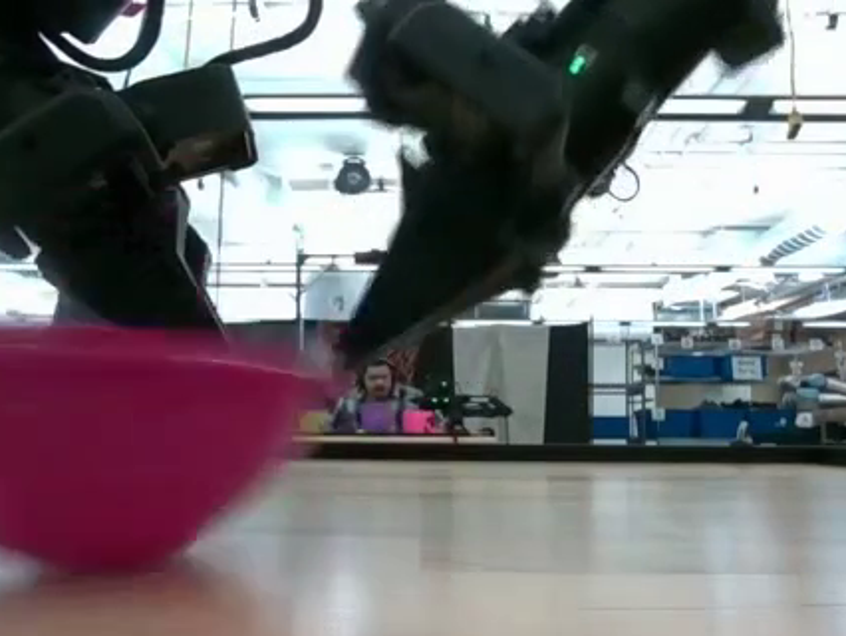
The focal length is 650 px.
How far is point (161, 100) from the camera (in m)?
0.279
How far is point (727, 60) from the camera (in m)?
0.282
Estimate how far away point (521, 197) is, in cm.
19.2
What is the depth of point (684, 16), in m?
0.238
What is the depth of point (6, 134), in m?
0.202
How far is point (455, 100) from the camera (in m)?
0.173
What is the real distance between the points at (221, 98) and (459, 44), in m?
0.150
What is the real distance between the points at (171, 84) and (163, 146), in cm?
2.6
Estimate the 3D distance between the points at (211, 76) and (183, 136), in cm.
3.0
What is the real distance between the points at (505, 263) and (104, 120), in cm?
14.1
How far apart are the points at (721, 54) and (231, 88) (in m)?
0.215
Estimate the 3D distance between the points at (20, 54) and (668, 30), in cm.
26.0
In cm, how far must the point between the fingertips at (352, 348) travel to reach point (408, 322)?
2.9
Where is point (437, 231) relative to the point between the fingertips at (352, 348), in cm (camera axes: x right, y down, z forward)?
3.5, -4.5, -1.5
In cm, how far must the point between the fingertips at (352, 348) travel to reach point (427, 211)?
6.3
